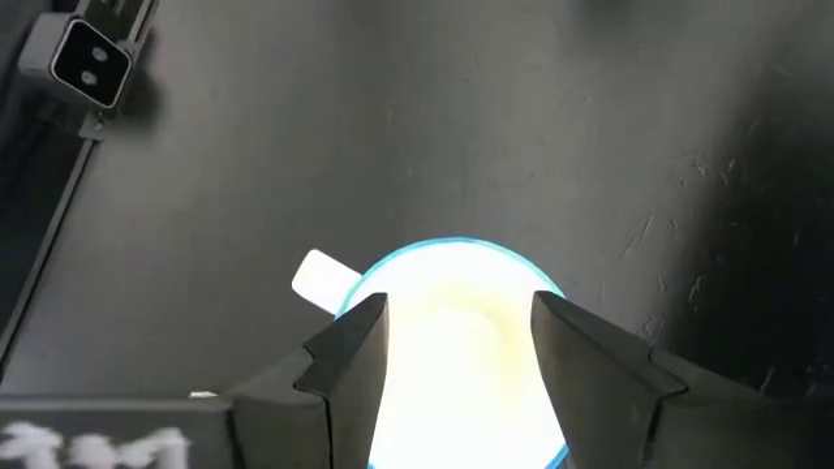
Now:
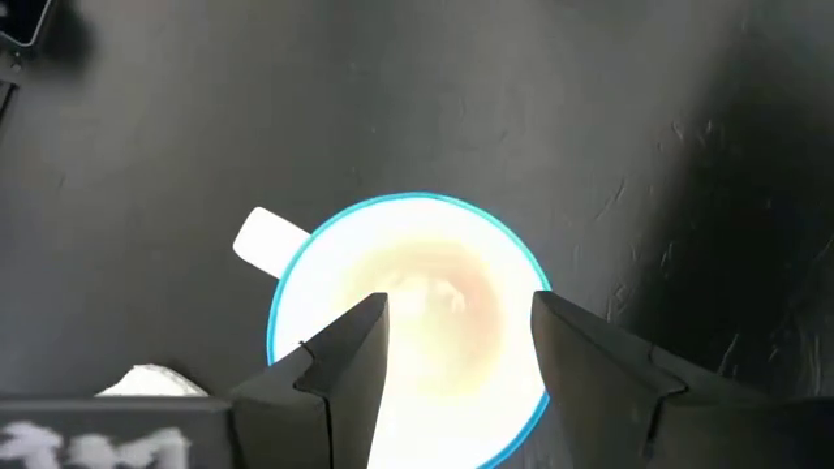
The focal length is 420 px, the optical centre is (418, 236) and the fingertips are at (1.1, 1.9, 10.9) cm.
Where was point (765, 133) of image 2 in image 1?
[789, 170]
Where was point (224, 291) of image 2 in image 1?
[284, 327]
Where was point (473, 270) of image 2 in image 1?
[508, 309]
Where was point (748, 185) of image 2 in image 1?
[774, 221]
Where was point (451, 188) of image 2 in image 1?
[484, 231]
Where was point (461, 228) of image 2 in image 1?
[495, 269]
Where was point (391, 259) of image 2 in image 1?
[434, 300]
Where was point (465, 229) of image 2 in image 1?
[498, 270]
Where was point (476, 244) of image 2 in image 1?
[510, 286]
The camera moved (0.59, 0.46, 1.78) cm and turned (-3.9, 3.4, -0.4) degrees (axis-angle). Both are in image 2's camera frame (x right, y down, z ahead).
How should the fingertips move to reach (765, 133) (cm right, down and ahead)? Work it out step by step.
Same point in image 1: (789, 170)
Lens distortion: small
Corrected for the turn = (789, 170) rotated by (3.9, -3.4, 0.4) degrees = (752, 147)
Shift in y = 147 - 133 = 14 px
Pixels from centre = 147 - 236 = -89 px
Depth = (focal length · move down - pixels from centre · move ahead) / shift = (420 · 0.46 - (-89) · 1.78) / 14 = (193.2 - (-158.42)) / 14 = 351.62 / 14 = 25.1 cm
Right of the camera ≈ 21.0 cm
Down from the camera ≈ -6.2 cm
From the fingertips = (right, down, depth) - fingertips = (21.0, -6.2, 25.1) - (1.1, 1.9, 10.9) = (19.9, -8.1, 14.2) cm
If I closed now, would that point be between the fingertips? no
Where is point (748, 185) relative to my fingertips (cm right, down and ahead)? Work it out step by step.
Same point in image 1: (774, 221)
Lens distortion: small
Corrected for the turn = (774, 221) rotated by (3.9, -3.4, 0.4) degrees = (735, 196)
Shift in x = 735 - 748 = -13 px
Pixels from centre = 735 - 418 = 317 px
Depth = (focal length · move right - pixels from centre · move ahead) / shift = (420 · 0.59 - 317 · 1.78) / (-13) = (247.8 - 564.26) / (-13) = -316.46 / (-13) = 24.3 cm
Right of the camera ≈ 19.3 cm
Down from the camera ≈ -3.0 cm
From the fingertips = (right, down, depth) - fingertips = (19.3, -3.0, 24.3) - (1.1, 1.9, 10.9) = (18.2, -4.9, 13.4) cm
If I closed now, would that point be between the fingertips? no
